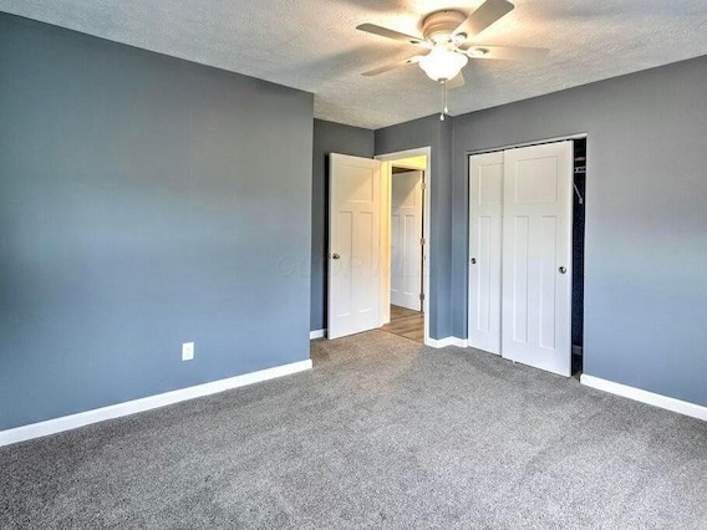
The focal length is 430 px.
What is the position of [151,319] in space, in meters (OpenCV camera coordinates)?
(-1.41, 0.38, 2.99)

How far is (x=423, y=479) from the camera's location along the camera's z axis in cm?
220

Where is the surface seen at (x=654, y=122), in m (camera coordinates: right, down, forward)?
(2.19, -1.04, 3.10)

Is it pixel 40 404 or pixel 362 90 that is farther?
pixel 362 90

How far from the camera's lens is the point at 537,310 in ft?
13.0

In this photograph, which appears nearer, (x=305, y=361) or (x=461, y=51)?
(x=461, y=51)

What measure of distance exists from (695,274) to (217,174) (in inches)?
137

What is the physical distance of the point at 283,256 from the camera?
366 centimetres

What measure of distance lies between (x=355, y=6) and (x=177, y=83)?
1474 millimetres

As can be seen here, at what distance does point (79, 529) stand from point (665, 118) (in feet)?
13.8

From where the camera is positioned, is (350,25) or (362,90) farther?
(362,90)

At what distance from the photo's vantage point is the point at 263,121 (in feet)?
11.4

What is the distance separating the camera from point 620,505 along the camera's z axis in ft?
6.58

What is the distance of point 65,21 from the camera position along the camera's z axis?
251 centimetres

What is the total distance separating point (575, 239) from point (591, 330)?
111 cm

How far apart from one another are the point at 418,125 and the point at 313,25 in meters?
2.34

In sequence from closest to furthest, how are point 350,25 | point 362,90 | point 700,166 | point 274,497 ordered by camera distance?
point 274,497
point 350,25
point 700,166
point 362,90

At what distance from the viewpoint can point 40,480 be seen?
2147 millimetres

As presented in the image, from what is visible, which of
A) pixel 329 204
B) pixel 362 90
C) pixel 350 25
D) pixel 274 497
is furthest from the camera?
pixel 329 204

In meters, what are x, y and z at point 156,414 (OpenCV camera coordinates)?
(-1.34, 1.02, 2.90)

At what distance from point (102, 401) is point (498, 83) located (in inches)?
147

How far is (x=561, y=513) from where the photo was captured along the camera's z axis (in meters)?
1.95

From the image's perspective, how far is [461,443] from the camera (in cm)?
257
